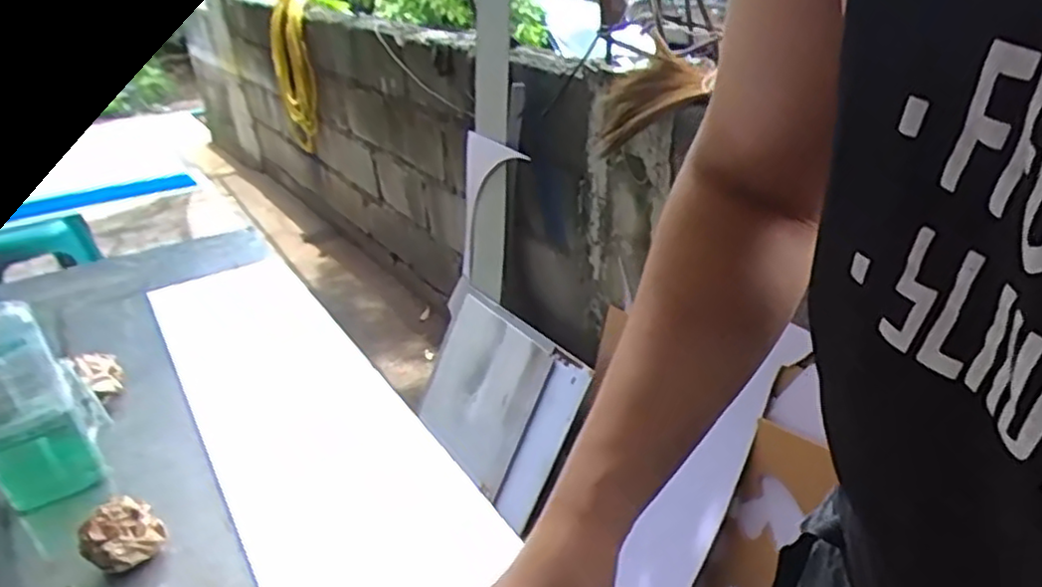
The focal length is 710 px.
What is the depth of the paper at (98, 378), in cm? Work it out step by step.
Endpoints: (76, 369), (123, 369)
Real size ~ 6.1 cm
Size in the image = 123 - 76 = 47 px
Distance = focal length * real size / size in the image = 710 * 6.1 / 47 = 92.1 cm
